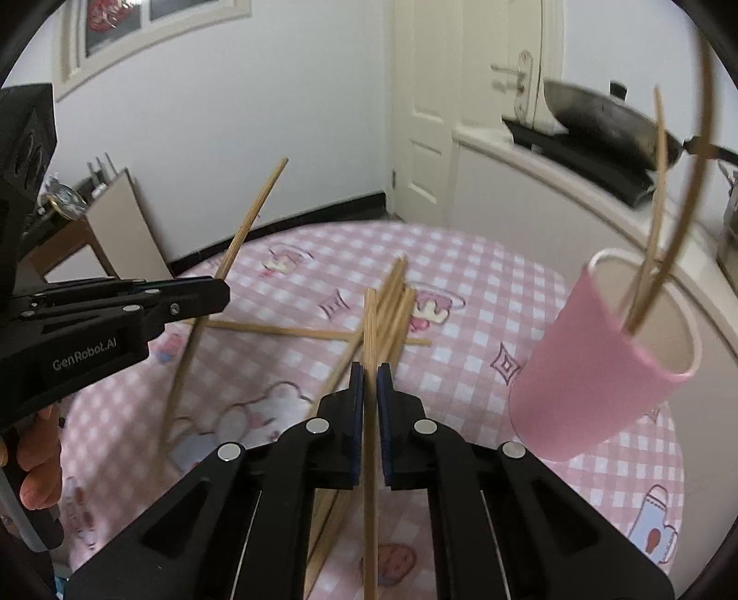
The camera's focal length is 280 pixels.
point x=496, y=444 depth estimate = 147 mm
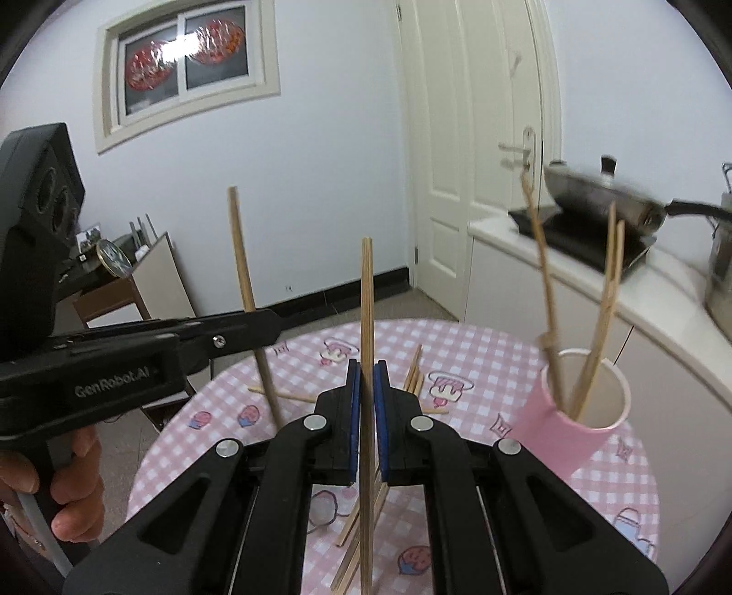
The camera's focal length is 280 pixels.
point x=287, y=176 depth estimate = 1339 mm
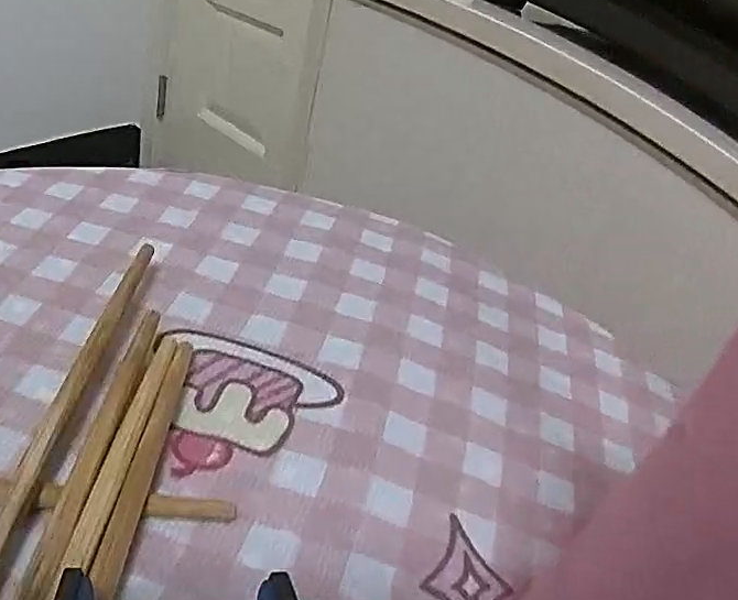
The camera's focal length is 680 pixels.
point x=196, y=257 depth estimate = 226 mm
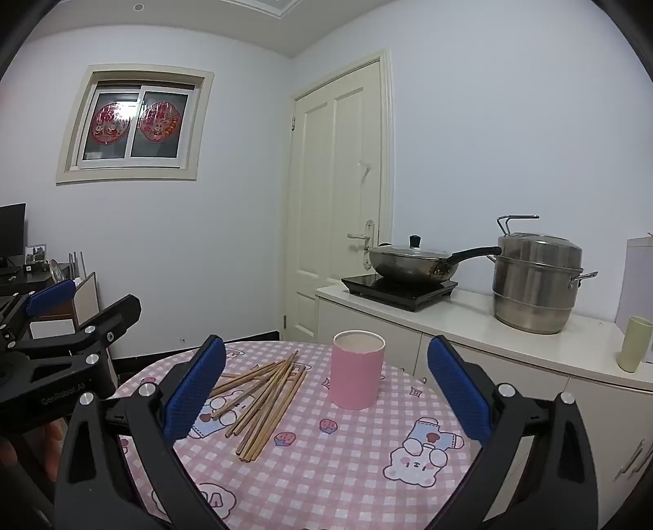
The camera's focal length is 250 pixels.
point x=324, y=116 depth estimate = 1466 mm
